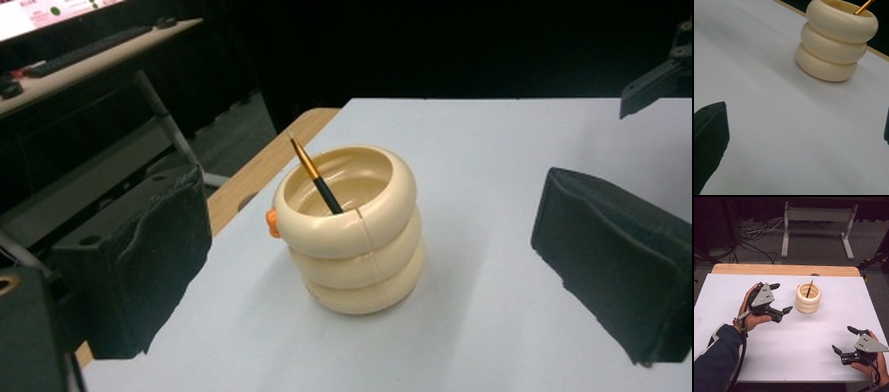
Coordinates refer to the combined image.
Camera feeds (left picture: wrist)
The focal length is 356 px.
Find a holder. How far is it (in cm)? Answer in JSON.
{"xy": [351, 229], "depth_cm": 21.5}
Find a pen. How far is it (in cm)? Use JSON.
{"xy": [317, 177], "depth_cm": 26.8}
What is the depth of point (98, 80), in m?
0.957
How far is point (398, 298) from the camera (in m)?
0.264
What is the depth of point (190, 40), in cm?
112.6
